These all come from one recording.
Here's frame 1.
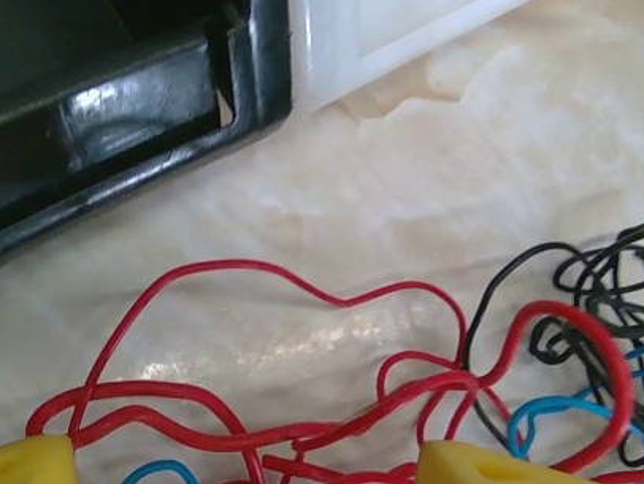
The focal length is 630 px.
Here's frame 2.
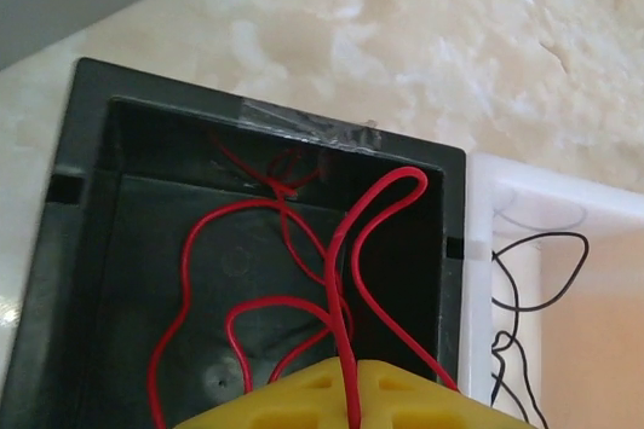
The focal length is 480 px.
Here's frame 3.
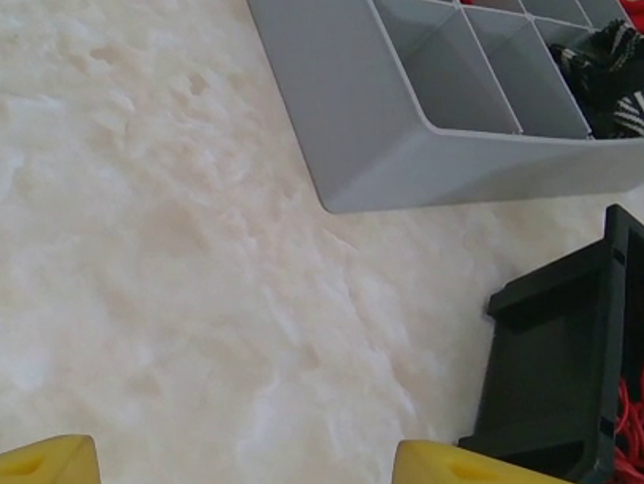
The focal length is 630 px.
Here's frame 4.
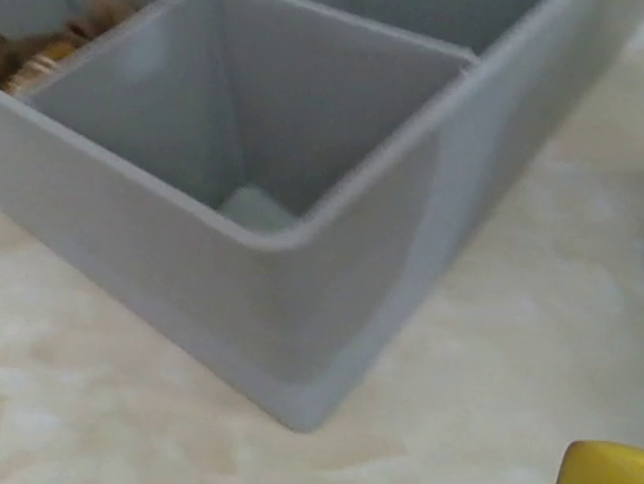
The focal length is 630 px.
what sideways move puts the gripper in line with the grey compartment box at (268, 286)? Right 0.4 centimeters
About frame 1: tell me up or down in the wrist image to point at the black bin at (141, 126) Up
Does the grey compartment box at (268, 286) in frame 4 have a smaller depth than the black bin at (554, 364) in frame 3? Yes
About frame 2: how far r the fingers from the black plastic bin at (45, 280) Roughly 7.4 centimeters
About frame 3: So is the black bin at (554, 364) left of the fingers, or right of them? Right
